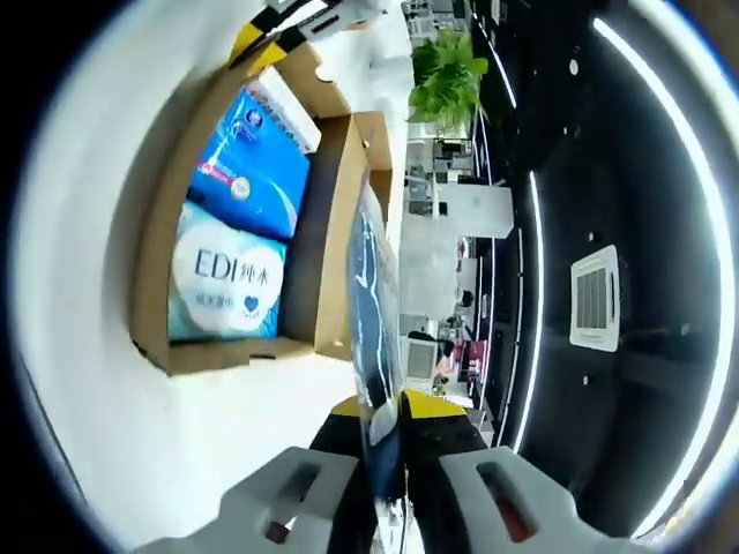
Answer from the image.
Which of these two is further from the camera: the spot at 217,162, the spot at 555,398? the spot at 555,398
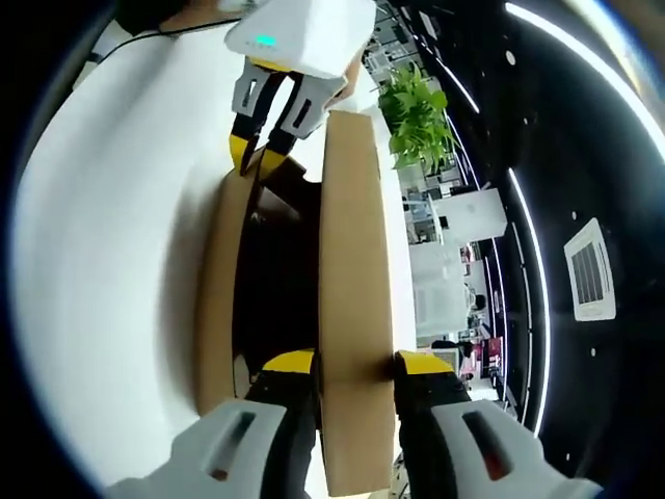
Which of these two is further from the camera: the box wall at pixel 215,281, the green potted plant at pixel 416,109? the green potted plant
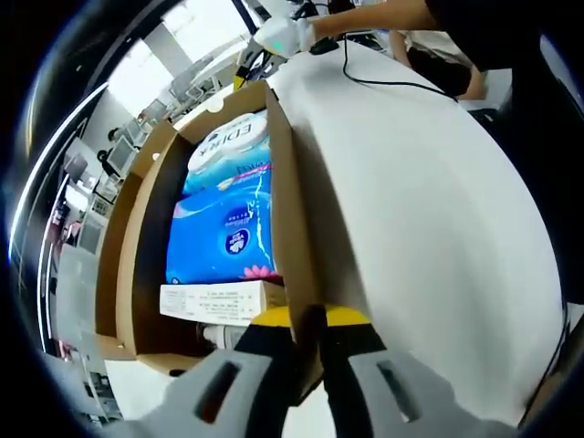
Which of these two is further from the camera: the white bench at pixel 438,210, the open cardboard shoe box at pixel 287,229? the white bench
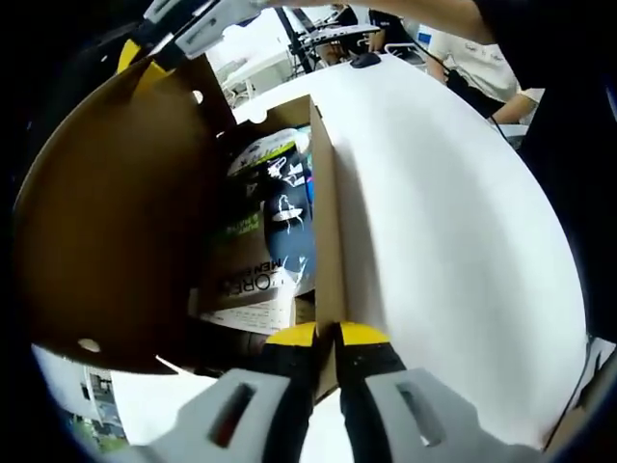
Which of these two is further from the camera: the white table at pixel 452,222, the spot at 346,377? the white table at pixel 452,222
